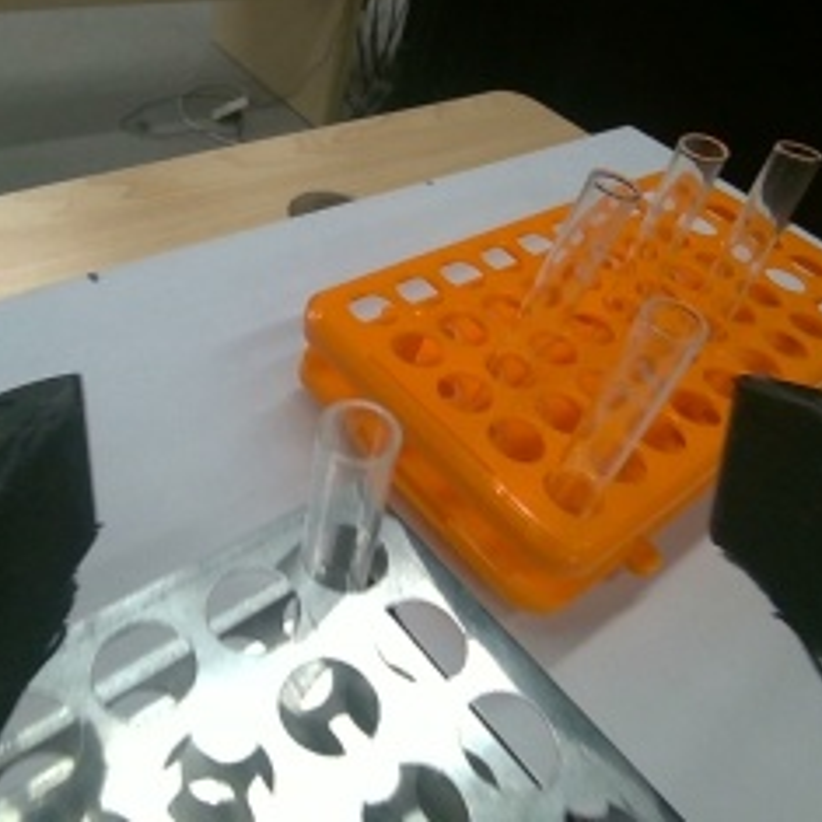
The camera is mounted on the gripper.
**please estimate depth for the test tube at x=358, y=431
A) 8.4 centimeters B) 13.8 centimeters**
B

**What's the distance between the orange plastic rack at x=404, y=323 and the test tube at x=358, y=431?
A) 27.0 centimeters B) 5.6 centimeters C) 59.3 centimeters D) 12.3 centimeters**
D

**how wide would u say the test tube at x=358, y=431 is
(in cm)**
1.4 centimeters

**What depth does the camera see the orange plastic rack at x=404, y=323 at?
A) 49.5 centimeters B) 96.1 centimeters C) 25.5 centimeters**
C

